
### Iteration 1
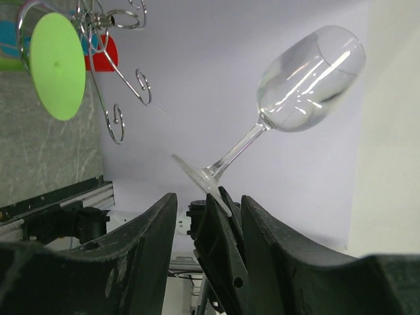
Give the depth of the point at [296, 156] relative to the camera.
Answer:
85.4 centimeters.

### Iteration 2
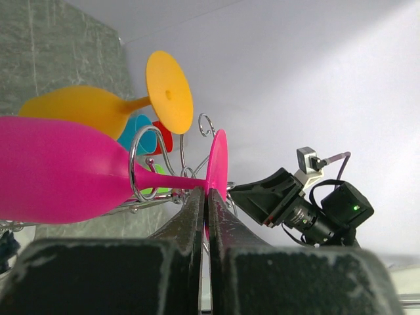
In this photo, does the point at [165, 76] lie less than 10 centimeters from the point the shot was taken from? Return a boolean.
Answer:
False
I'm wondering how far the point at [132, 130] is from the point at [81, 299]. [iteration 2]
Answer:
49.5 centimeters.
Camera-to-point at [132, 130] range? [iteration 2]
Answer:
50.4 centimeters.
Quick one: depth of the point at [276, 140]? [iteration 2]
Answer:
83.3 centimeters.
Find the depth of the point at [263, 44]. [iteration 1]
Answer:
79.9 centimeters.
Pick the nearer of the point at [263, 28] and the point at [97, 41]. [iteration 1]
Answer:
The point at [97, 41].
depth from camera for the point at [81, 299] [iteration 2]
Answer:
3.4 centimeters.
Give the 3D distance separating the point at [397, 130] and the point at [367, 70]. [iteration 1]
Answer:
21.8 centimeters.
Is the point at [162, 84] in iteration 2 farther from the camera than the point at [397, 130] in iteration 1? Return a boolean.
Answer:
False
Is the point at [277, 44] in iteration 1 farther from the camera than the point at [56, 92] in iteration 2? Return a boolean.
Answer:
True
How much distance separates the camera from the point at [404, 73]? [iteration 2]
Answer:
73.2 centimeters.
